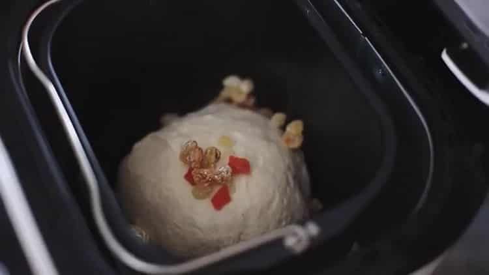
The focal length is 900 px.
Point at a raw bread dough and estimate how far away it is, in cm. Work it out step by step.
Location: (198, 217)
Endpoints: (121, 195), (306, 170)
Apparent span = √((306 − 121)² + (195 − 170)²) = 187 px
Real span ≈ 12.0 cm
Depth = focal length × real span / apparent span = 900 × 12.0 / 187 = 57.8 cm
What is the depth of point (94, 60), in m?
0.589
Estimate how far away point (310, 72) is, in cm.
59.2
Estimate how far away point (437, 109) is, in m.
0.537
